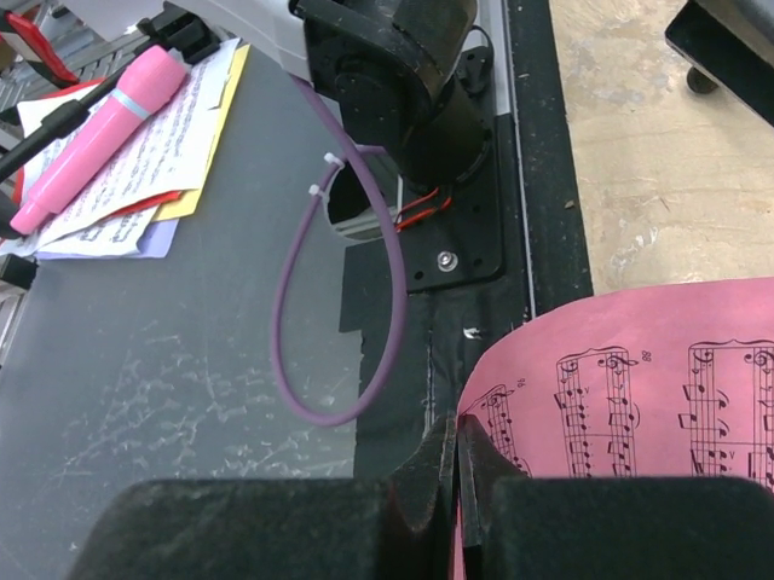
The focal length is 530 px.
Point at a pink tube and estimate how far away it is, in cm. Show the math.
Pixel: (100, 133)
Opposite edges: (10, 225), (177, 54)
Apparent size = sqrt((177 - 10)^2 + (225 - 54)^2) = 239 px
Real size: about 24.6 cm
Depth = focal length * real size / apparent size = 530 * 24.6 / 239 = 54.6 cm
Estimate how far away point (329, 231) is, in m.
0.390
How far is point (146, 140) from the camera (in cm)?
53.8
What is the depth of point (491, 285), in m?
0.322
